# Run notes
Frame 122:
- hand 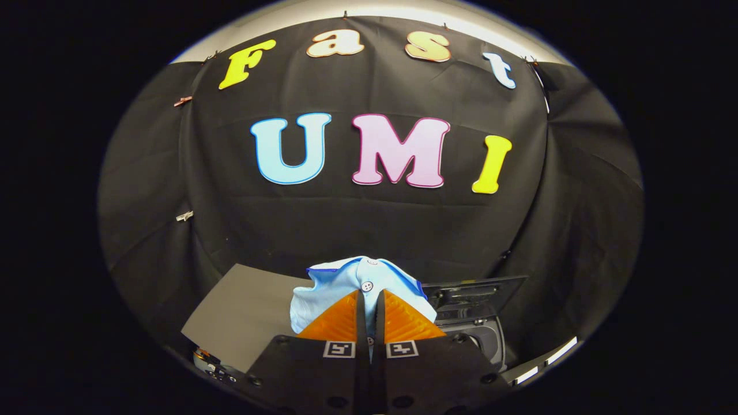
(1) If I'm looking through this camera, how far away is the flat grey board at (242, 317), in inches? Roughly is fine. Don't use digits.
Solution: Sixteen inches.
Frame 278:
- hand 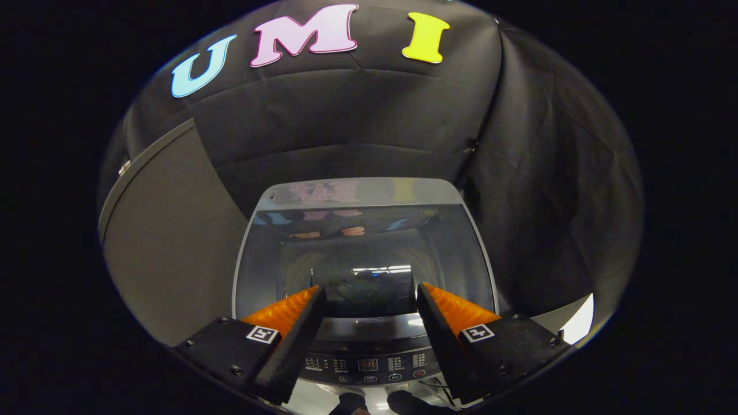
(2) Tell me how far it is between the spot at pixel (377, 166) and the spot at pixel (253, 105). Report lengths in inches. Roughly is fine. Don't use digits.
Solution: Twenty-four inches.
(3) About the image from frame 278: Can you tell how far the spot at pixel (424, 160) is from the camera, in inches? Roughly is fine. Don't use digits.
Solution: Thirty-one inches.
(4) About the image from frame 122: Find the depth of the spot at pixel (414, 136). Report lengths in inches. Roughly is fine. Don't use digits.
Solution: Twenty-three inches.
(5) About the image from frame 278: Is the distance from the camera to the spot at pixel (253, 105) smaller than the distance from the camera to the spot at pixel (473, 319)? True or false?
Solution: False.
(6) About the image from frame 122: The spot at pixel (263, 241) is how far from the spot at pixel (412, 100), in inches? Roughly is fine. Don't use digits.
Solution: Thirty-eight inches.
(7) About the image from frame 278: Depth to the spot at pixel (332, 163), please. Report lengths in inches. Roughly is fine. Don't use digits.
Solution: Twenty-nine inches.
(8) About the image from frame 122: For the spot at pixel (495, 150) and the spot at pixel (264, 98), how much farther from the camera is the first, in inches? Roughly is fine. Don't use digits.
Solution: Five inches.
